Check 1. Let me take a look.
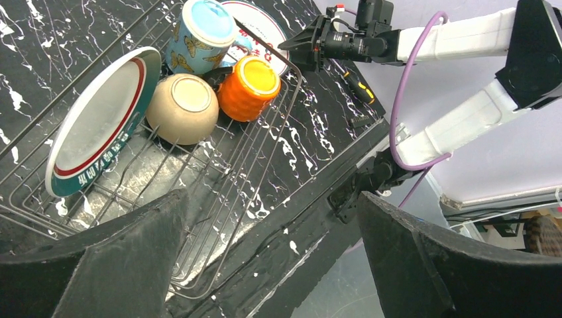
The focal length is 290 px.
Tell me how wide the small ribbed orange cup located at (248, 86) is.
4.4 inches

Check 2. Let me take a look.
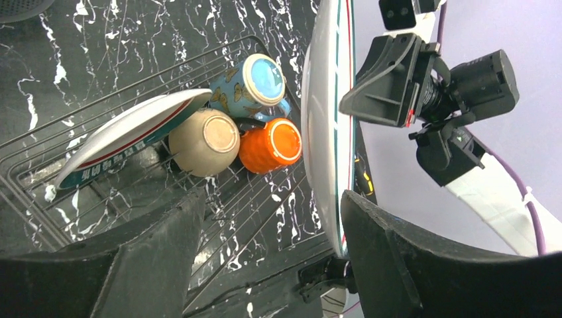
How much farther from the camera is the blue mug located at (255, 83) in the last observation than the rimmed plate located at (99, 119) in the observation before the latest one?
3.1 inches

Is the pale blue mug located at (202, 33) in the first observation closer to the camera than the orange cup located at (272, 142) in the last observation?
yes

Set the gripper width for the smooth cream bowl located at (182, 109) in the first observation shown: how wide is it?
3.9 inches

